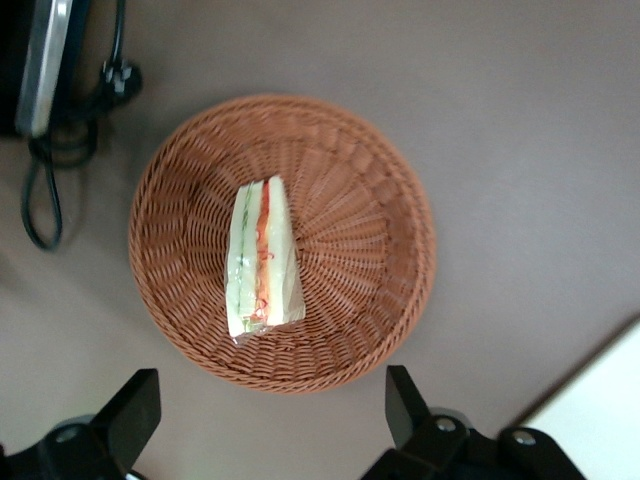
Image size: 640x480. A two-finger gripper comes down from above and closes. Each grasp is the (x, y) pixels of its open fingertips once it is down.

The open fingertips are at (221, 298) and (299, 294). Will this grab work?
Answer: Yes

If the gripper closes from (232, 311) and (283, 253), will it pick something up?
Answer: No

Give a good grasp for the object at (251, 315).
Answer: [[219, 287], [297, 267]]

